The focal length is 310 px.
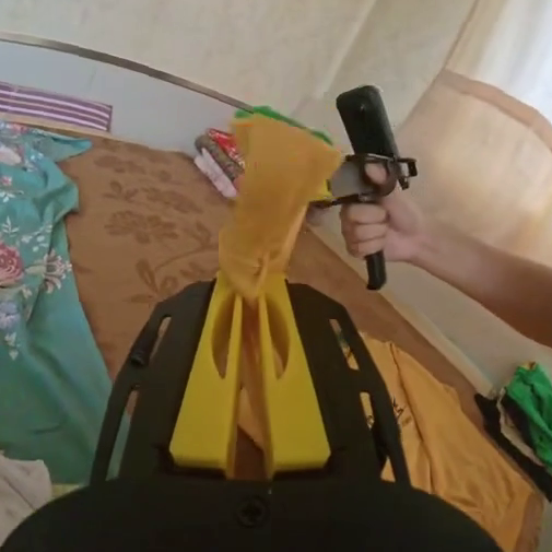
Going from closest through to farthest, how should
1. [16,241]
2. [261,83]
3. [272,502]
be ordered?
1. [272,502]
2. [16,241]
3. [261,83]

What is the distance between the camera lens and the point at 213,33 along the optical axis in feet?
3.803

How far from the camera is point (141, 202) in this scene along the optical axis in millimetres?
860

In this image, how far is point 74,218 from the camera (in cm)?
63.3

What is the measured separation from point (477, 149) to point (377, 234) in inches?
43.18

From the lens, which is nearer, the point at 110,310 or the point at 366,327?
the point at 110,310

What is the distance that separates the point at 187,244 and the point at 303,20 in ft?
4.688

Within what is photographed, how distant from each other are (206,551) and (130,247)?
27.57 inches

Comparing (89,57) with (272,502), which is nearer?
(272,502)

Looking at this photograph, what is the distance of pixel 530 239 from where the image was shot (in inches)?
34.61

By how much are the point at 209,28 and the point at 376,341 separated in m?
1.473

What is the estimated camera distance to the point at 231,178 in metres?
1.199

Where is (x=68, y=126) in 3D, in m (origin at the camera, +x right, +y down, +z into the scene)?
(-0.891, -0.654, 1.054)

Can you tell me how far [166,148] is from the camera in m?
1.410

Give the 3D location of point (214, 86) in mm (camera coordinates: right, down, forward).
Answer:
(-293, -938, 1342)

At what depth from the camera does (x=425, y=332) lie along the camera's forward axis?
100.0 centimetres

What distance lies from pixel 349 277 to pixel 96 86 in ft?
4.364

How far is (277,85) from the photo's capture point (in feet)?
4.943

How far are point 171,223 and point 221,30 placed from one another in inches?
41.74

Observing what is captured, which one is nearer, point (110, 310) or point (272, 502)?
point (272, 502)

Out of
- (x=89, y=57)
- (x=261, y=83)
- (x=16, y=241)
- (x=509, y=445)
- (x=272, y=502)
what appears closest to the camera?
(x=272, y=502)

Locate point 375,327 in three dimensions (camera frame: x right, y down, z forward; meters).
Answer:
(0.293, 0.149, 0.874)

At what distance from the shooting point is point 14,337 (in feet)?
1.045
